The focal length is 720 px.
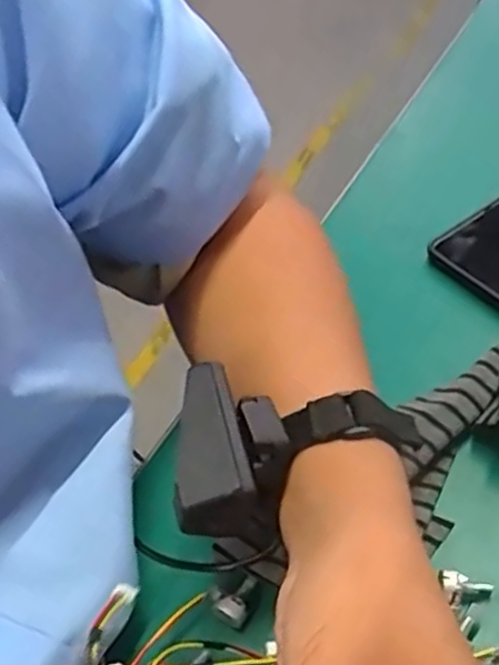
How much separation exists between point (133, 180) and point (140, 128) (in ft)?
0.068

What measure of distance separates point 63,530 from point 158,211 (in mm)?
146

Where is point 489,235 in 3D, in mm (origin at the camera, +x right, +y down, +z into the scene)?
(178, -70, 529)

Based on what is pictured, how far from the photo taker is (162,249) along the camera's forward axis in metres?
0.365

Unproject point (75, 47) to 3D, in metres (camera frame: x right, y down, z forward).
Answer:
(-0.058, -0.097, 0.290)

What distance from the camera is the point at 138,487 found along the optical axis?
33.2 cm

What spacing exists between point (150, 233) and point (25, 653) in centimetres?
18.9

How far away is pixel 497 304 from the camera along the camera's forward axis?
16.60 inches

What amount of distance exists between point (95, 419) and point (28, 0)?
0.153 metres

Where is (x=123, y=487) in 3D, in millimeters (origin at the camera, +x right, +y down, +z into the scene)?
(-56, 72, 332)

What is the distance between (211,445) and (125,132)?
0.439 ft

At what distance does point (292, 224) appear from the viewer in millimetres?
400

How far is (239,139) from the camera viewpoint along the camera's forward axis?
1.202 feet

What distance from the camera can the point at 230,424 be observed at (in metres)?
0.286

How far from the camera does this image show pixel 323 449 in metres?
0.285

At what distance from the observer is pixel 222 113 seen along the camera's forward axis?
1.167 ft

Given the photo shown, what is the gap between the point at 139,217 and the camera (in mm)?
343
